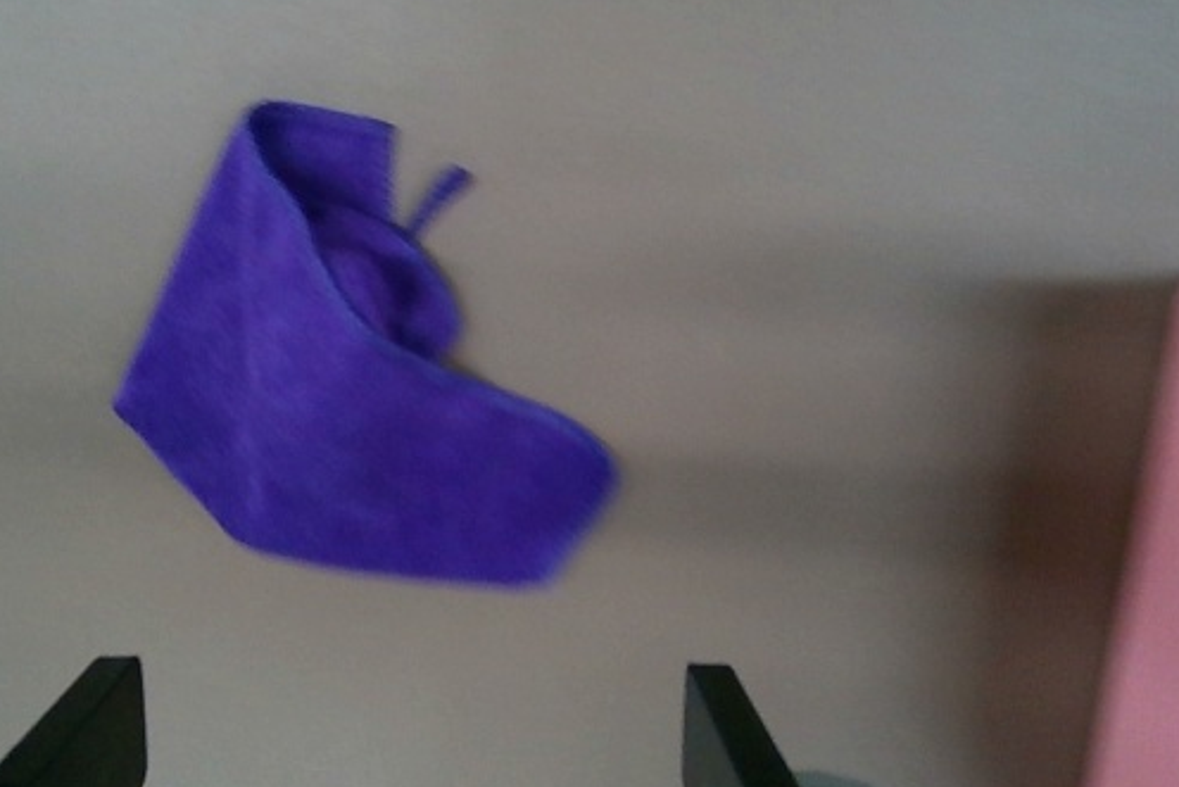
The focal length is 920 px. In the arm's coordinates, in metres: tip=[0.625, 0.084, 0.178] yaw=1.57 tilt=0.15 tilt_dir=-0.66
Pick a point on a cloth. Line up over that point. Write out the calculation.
Cloth: pixel (348, 403)
Where the gripper would land: (495, 389)
Error right in the image ≈ -0.048 m
Error up in the image ≈ 0.004 m
Image right, in the arm's axes = (cos(yaw), sin(yaw)) = (cos(1.57), sin(1.57)) = (0.001, 1.000)
Image up, in the arm's axes = (-sin(yaw), cos(yaw)) = (-1.000, 0.001)
Move = error right · image right + error up · image up = -0.048 · (0.001, 1.000) + 0.004 · (-1.000, 0.001) = (-0.004, -0.048) m
Goal = tip + move = (0.625, 0.084) + (-0.004, -0.048) = (0.621, 0.036) m
Distance to move = √((-0.004)² + (-0.048)²) = 0.048 m
Already lined up (within 0.02 m)? 0.048 ≥ 0.02, so no
